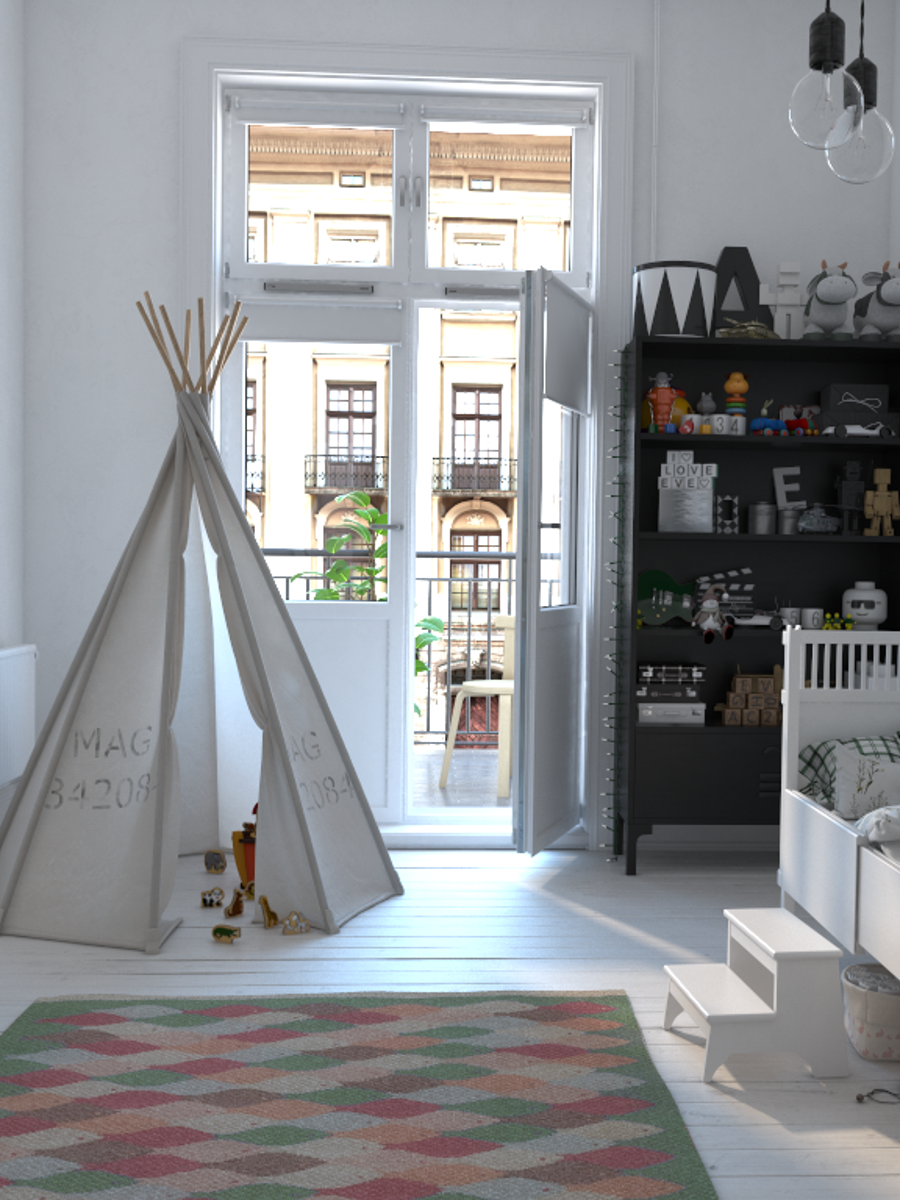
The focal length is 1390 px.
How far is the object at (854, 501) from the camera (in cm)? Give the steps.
Opposite edges: (855, 459), (845, 534)
Physical span ≈ 24.7 cm
Apparent span = √((855 - 845)² + (534 - 459)²) = 76 px
Distance = focal length · physical span / apparent span = 1390 · 24.7 / 76 = 451.8 cm
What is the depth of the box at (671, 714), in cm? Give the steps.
Opposite edges: (637, 713), (705, 713)
Physical span ≈ 21.8 cm
Apparent span = 705 - 637 = 68 px
Distance = focal length · physical span / apparent span = 1390 · 21.8 / 68 = 445.6 cm
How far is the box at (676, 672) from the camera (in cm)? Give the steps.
Opposite edges: (637, 673), (704, 673)
Physical span ≈ 21.7 cm
Apparent span = 704 - 637 = 67 px
Distance = focal length · physical span / apparent span = 1390 · 21.7 / 67 = 450.2 cm
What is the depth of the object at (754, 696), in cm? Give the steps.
Opposite edges: (715, 705), (782, 705)
Physical span ≈ 22.1 cm
Apparent span = 782 - 715 = 67 px
Distance = focal length · physical span / apparent span = 1390 · 22.1 / 67 = 458.5 cm
